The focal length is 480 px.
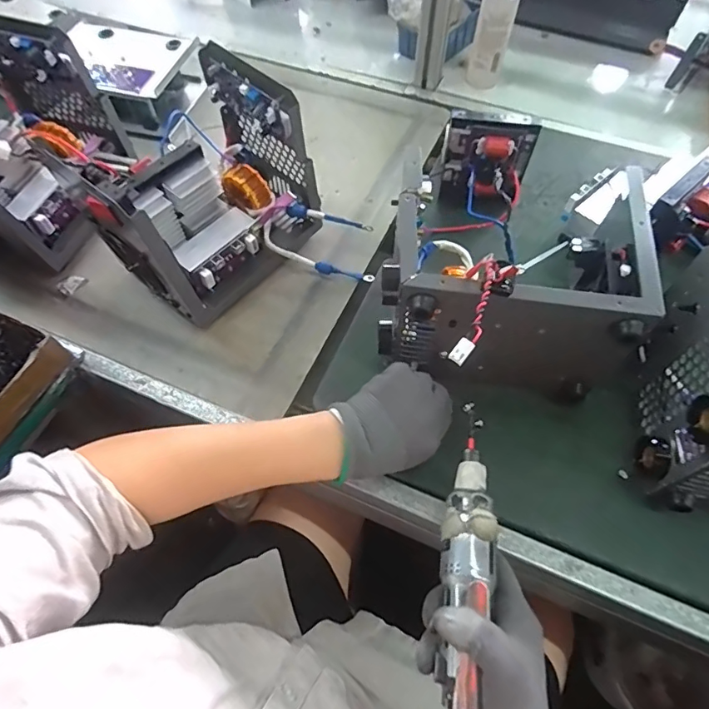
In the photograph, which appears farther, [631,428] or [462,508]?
[631,428]

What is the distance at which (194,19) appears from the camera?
964 mm

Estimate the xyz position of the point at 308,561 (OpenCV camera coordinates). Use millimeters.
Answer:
(-56, 251, 578)

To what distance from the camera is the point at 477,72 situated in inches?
30.30

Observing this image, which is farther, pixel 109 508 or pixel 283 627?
pixel 283 627

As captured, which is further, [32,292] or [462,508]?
[32,292]

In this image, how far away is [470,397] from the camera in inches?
19.52

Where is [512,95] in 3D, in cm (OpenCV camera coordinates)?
(25.9, -42.6, 78.4)

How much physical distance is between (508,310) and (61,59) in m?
0.565

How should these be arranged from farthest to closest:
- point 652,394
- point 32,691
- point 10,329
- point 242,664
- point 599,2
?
1. point 599,2
2. point 10,329
3. point 652,394
4. point 242,664
5. point 32,691

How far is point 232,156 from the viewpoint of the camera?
584 mm

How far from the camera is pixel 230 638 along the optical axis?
15.49 inches

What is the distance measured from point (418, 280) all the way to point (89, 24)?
763mm

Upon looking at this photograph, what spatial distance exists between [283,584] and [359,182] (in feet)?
1.757

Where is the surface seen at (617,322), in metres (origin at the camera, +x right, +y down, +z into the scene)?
(0.211, -0.026, 0.383)

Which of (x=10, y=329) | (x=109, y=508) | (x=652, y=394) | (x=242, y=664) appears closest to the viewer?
(x=109, y=508)

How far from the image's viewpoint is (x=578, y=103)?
802 mm

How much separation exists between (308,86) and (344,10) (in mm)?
252

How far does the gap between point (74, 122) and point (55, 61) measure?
0.114 m

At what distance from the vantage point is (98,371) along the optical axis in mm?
525

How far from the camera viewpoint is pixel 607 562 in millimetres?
421

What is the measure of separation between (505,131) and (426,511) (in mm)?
435

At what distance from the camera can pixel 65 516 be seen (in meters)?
0.327
